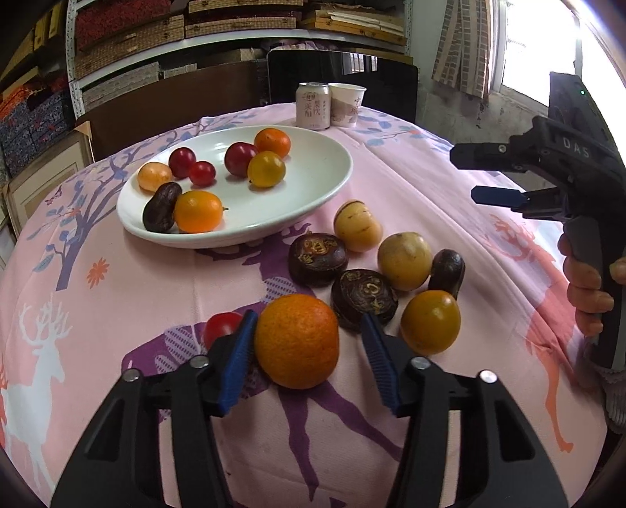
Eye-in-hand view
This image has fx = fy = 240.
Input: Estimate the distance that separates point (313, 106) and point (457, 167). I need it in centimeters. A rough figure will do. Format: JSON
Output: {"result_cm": 33}
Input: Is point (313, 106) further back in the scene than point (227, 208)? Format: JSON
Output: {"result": true}
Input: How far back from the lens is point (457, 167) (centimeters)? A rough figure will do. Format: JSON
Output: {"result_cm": 13}
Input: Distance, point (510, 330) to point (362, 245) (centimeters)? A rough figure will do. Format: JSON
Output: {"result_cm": 14}
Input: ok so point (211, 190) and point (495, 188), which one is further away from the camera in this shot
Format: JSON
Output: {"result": "point (211, 190)"}
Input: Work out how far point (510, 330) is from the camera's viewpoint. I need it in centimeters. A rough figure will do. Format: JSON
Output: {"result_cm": 13}
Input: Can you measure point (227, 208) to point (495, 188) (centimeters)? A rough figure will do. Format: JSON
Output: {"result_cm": 26}
